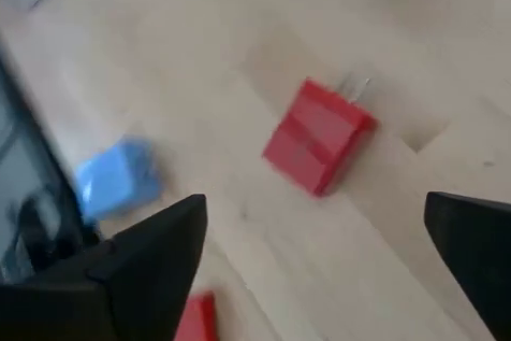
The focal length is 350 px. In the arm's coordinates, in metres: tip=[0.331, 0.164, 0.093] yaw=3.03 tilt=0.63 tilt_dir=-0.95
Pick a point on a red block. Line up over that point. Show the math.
Red block: at (317, 132)
Where the gripper would land: (385, 197)
Error right in the picture: about -0.031 m
Error up in the picture: about 0.036 m
Picture right, in the arm's axes = (cos(yaw), sin(yaw)) = (cos(3.03), sin(3.03)) = (-0.994, 0.111)
Picture up, in the arm's axes = (-sin(yaw), cos(yaw)) = (-0.111, -0.994)
Move = error right * picture right + error up * picture up = -0.031 * (-0.994, 0.111) + 0.036 * (-0.111, -0.994) = (0.027, -0.039) m
Goal = tip + move = (0.331, 0.164) + (0.027, -0.039) = (0.358, 0.125) m
Length of the move = sqrt(0.027^2 + (-0.039)^2) = 0.047 m
Lined up already (within 0.02 m)? 0.047 >= 0.02, so no
